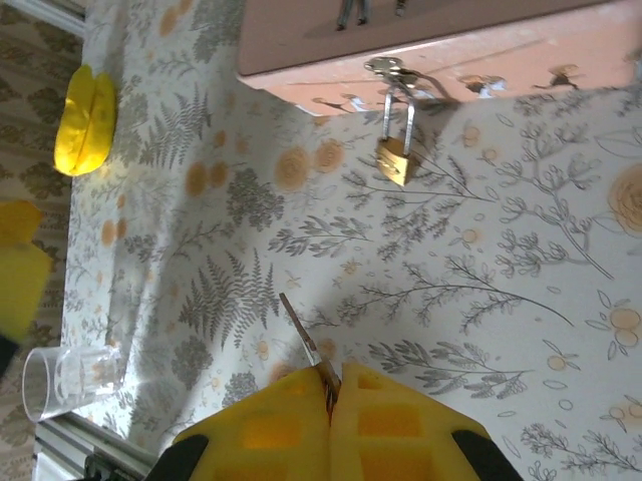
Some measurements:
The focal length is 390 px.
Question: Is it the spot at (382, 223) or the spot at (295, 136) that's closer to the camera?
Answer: the spot at (382, 223)

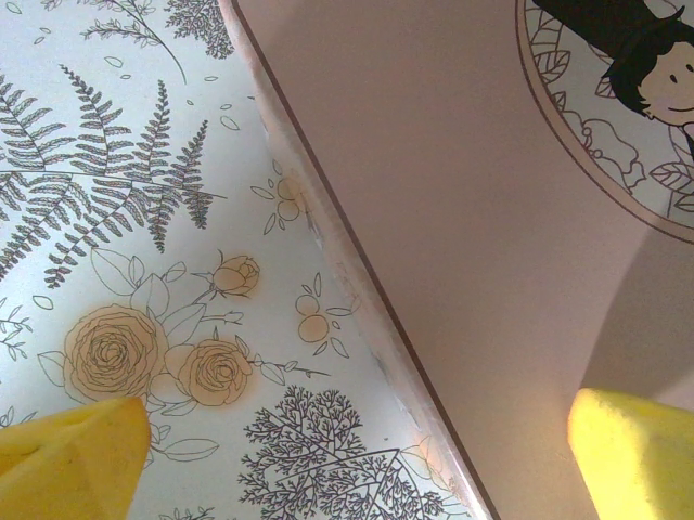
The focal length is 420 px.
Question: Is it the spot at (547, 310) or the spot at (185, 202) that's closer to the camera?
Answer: the spot at (547, 310)

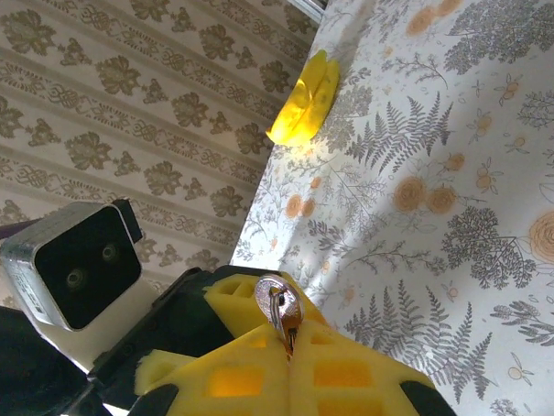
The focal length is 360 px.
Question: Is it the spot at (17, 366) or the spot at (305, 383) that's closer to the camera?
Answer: the spot at (305, 383)

